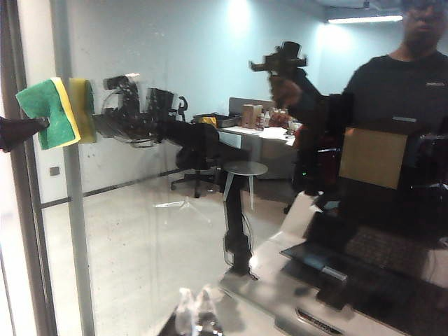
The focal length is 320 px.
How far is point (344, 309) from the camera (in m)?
0.977
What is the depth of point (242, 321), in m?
0.953
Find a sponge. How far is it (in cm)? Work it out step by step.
Location: (44, 99)
Edges: (37, 84), (61, 145)
Size in the image = sqrt((61 - 37)**2 + (145 - 84)**2) = 66 px
Actual size ~ 10.3 cm
Depth = focal length * actual size / size in the image = 320 * 10.3 / 66 = 49.9 cm
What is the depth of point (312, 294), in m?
1.038
